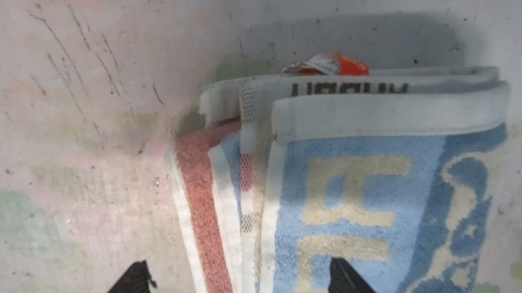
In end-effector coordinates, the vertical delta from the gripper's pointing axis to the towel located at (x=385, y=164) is 2.4 cm up.
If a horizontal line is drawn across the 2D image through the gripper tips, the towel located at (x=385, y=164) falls above it.
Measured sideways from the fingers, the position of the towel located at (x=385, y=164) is 6.0 cm right.
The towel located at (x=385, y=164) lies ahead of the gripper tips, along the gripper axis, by 2.6 cm.
